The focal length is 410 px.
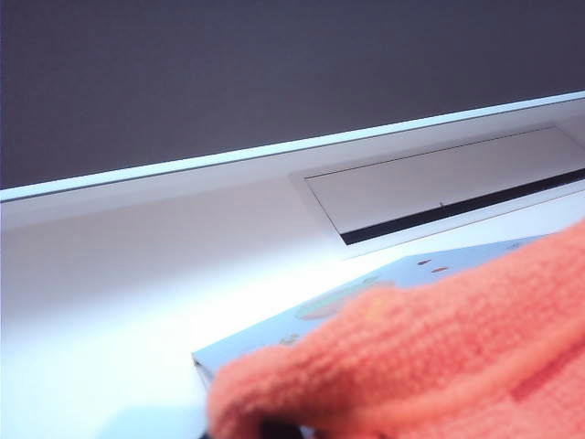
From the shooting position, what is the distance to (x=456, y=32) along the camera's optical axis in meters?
0.420

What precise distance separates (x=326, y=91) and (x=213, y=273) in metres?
0.207

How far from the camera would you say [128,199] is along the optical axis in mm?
381

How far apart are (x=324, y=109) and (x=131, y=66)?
188mm

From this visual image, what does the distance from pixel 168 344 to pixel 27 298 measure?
0.110 m

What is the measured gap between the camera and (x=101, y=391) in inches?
10.48

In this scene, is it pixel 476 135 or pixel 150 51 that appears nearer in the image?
pixel 150 51

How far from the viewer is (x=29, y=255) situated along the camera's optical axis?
32.8cm

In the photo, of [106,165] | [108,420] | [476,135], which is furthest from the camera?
[476,135]

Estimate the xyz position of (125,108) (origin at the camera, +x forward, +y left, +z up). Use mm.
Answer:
(333, 140, 90)

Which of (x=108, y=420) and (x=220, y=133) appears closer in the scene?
(x=108, y=420)

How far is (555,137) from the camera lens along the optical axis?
54.7 centimetres

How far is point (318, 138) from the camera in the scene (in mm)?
457

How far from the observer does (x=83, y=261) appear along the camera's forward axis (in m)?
0.331

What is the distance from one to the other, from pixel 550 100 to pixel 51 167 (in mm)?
628

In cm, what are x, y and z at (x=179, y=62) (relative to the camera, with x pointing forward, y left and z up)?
(32.4, 9.4, 12.3)

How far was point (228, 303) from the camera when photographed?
32.1 cm

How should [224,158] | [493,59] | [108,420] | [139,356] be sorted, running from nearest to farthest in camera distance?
[108,420]
[139,356]
[224,158]
[493,59]

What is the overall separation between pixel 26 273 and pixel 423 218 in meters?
0.347

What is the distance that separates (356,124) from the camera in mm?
463

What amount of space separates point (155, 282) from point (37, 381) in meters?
0.098

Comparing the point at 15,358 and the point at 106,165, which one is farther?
the point at 106,165

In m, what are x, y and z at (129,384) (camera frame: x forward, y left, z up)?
(0.271, 0.111, -0.107)
